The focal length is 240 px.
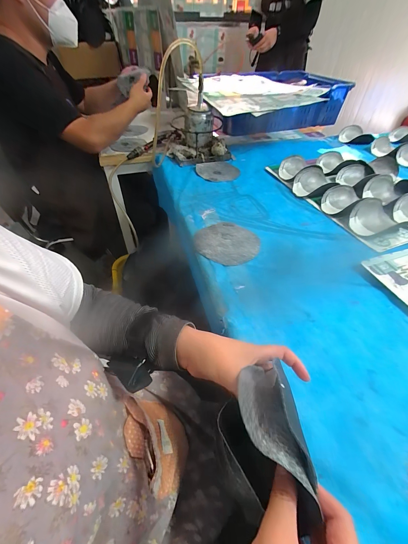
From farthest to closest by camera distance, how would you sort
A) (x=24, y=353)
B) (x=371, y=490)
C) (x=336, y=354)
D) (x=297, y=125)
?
1. (x=297, y=125)
2. (x=336, y=354)
3. (x=371, y=490)
4. (x=24, y=353)

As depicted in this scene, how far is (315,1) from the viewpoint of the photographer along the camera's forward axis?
5.908 ft

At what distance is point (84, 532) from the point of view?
20.7cm

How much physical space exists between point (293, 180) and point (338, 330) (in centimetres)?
51.7

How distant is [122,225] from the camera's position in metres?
1.051

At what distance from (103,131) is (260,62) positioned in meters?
1.719

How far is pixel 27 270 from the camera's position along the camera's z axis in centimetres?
25.1

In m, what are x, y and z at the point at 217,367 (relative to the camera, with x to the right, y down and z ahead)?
(0.016, 0.107, 0.269)

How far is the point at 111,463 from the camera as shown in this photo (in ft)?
0.850

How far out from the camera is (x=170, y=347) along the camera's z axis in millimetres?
305

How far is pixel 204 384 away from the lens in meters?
0.582

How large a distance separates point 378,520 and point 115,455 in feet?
0.947

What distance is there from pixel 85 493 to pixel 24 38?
1.113 meters

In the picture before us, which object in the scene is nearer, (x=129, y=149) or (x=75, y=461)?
(x=75, y=461)

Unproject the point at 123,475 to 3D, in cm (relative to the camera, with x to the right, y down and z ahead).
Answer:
(-9.1, 22.8, 26.9)

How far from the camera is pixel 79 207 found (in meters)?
1.002

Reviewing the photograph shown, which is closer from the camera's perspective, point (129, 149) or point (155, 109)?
point (129, 149)

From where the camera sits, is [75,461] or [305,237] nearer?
[75,461]

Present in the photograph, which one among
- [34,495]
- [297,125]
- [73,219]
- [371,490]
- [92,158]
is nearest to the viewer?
[34,495]

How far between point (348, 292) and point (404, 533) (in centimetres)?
33.1

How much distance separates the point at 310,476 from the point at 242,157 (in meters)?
0.944

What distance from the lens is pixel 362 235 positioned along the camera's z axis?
0.606 metres

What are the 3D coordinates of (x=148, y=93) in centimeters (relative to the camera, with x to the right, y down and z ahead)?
(-20.7, -66.8, 90.2)
